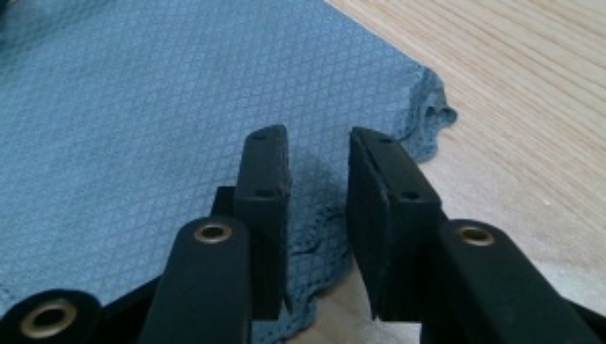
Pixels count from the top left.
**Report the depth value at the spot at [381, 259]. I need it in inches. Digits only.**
2.9

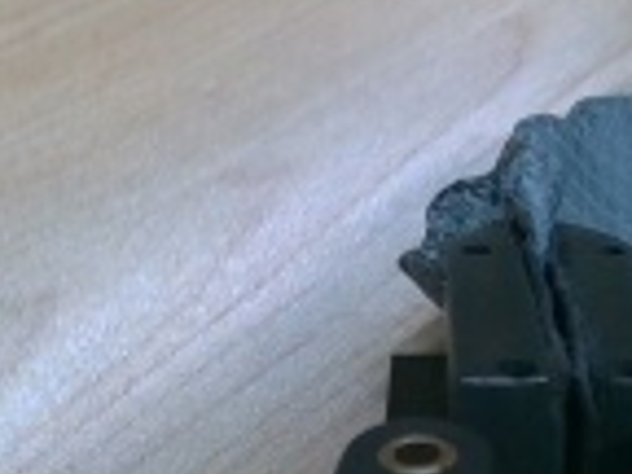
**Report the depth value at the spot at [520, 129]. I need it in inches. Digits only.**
4.5

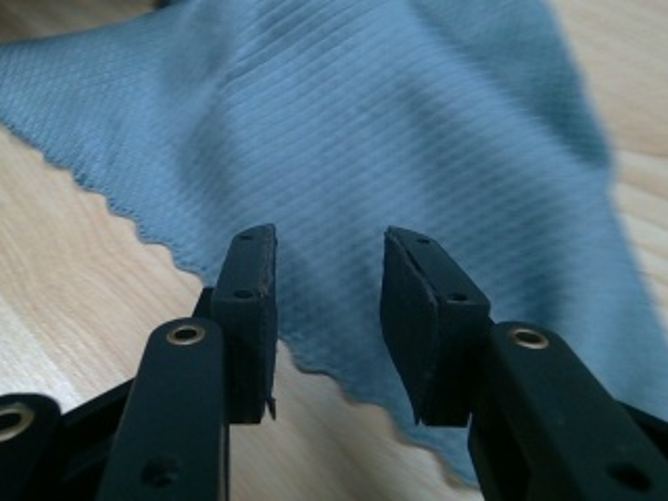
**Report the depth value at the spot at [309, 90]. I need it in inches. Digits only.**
4.3

